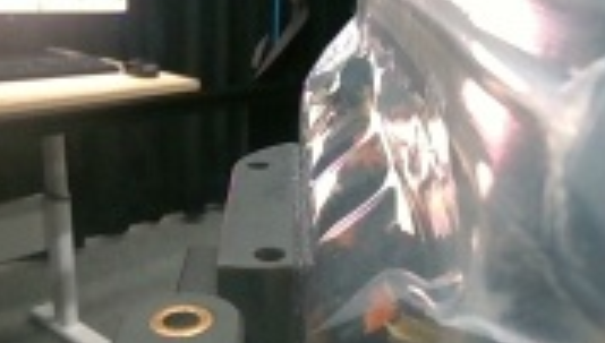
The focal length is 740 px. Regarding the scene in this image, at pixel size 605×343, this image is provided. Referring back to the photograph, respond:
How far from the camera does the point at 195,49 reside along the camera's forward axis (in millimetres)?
2517

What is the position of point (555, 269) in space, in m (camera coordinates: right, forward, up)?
(0.022, 0.064, -0.009)

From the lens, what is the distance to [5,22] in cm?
167.2

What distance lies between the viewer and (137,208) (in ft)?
8.38

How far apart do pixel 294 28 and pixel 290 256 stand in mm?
1448

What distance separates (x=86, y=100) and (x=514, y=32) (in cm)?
130.3

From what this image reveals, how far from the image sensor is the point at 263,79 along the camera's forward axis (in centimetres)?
154.2

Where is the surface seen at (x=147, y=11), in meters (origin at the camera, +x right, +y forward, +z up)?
(-0.482, 2.349, 0.495)

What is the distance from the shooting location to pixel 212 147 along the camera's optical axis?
2710 mm

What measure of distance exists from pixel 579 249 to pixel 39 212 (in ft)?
6.32

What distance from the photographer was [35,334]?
1952 millimetres

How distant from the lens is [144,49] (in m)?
2.38

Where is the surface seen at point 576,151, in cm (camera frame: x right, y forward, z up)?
(2.4, 6.4, 0.2)

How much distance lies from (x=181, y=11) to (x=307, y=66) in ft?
3.39

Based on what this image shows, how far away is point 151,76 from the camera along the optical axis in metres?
1.57

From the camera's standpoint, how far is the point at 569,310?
0.06m
